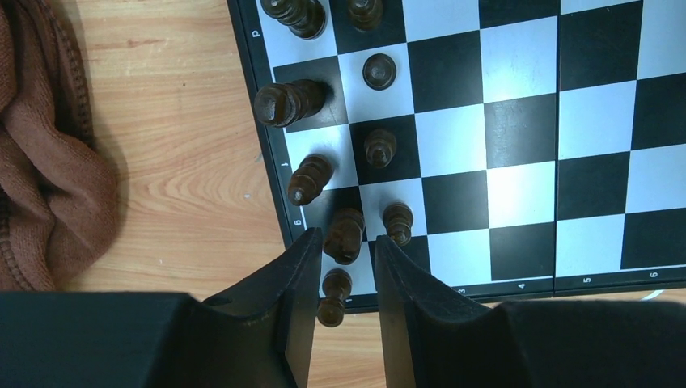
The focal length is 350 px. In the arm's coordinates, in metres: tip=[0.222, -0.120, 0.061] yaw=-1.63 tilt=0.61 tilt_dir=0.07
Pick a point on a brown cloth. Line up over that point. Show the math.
Brown cloth: pixel (58, 181)
Where the gripper would land: (349, 232)
Gap right in the image ≈ -0.164 m
Gap up in the image ≈ 0.012 m
Image right, in the arm's axes = (cos(yaw), sin(yaw)) = (cos(-1.63), sin(-1.63)) = (-0.059, -0.998)
Image up, in the arm's axes = (-sin(yaw), cos(yaw)) = (0.998, -0.059)
Move = gap right × image right + gap up × image up = -0.164 × (-0.059, -0.998) + 0.012 × (0.998, -0.059) = (0.022, 0.163) m
New position = tip + move = (0.222, -0.120) + (0.022, 0.163) = (0.244, 0.043) m
Length of the move = √(0.022² + 0.163²) = 0.164 m
Lined up already (within 0.02 m)? 0.164 ≥ 0.02, so no
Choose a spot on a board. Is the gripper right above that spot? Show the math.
Board: pixel (530, 108)
Where the gripper would land: (349, 232)
Gap right in the image ≈ 0.080 m
Gap up in the image ≈ 0.055 m
Image right, in the arm's axes = (cos(yaw), sin(yaw)) = (cos(-1.63), sin(-1.63)) = (-0.059, -0.998)
Image up, in the arm's axes = (-sin(yaw), cos(yaw)) = (0.998, -0.059)
Move = gap right × image right + gap up × image up = 0.080 × (-0.059, -0.998) + 0.055 × (0.998, -0.059) = (0.050, -0.083) m
New position = tip + move = (0.222, -0.120) + (0.050, -0.083) = (0.272, -0.203) m
Length of the move = √(0.050² + (-0.083)²) = 0.097 m
Lined up (within 0.02 m)? 0.097 ≥ 0.02, so no
